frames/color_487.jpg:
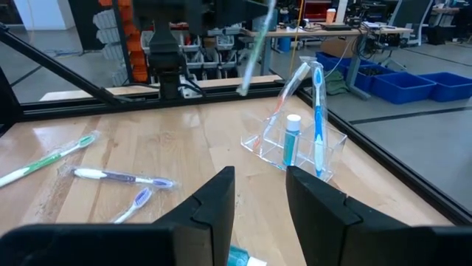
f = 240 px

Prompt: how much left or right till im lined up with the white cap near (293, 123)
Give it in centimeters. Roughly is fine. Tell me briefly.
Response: Looks like 8 centimeters to the right.

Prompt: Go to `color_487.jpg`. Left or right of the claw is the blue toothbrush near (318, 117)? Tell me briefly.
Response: Should be right.

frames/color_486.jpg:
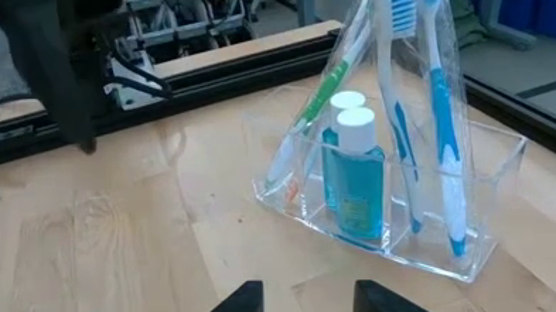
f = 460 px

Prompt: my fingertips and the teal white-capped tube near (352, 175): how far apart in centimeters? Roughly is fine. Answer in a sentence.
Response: Distance is 19 centimeters.

